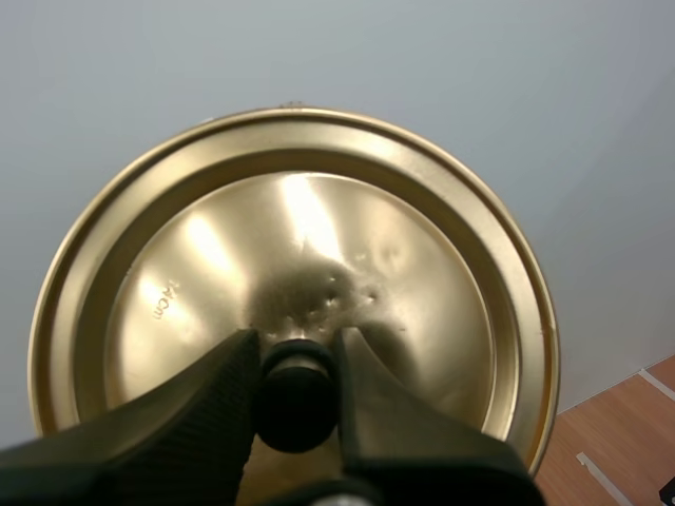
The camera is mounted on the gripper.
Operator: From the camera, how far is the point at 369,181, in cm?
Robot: The camera is 15.6 centimeters from the point at 369,181.
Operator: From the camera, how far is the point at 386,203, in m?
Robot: It's about 0.156 meters away.
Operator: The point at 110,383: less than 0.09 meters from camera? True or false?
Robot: False.
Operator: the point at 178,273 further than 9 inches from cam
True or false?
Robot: False.
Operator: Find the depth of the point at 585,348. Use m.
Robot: Roughly 0.542 meters.
